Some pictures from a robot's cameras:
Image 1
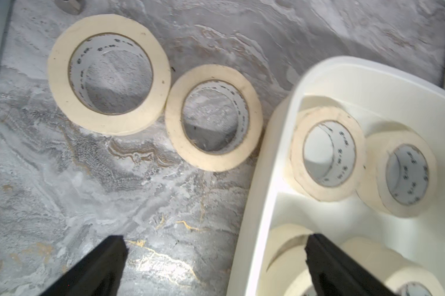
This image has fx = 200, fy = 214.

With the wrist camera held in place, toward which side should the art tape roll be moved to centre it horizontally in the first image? right
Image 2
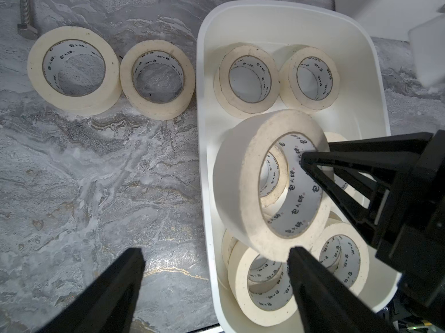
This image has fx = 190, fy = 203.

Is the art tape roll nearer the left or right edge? left
